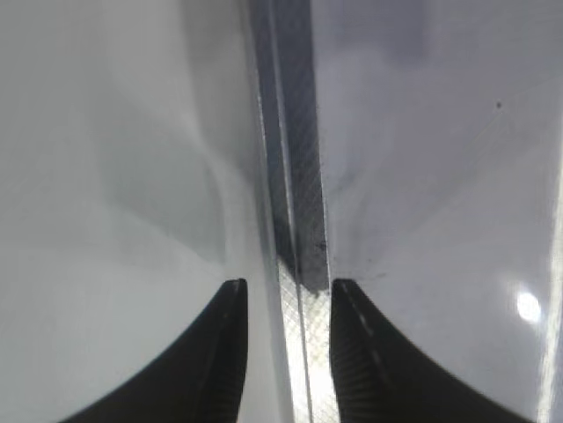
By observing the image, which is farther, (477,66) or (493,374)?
(493,374)

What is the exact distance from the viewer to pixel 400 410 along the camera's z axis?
6.3cm

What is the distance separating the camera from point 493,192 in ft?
0.490

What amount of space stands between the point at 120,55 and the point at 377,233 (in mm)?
97

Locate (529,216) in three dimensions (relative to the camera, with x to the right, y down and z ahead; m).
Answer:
(0.088, 0.007, 0.155)

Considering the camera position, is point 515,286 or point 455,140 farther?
point 515,286

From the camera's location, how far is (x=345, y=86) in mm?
129

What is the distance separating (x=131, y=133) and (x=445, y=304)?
0.405 ft

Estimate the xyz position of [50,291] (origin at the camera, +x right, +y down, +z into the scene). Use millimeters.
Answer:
(-75, 31, 142)

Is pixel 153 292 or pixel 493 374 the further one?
pixel 493 374

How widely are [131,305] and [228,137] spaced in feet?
0.218

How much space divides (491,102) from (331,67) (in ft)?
0.183

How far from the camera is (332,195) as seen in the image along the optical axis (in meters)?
0.137

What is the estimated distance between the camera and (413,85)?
0.439 ft

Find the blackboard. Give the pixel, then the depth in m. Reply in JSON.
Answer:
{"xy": [422, 194], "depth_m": 0.144}

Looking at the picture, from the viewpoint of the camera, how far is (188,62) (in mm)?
130

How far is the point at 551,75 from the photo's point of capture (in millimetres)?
143

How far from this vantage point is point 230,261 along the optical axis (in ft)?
0.490
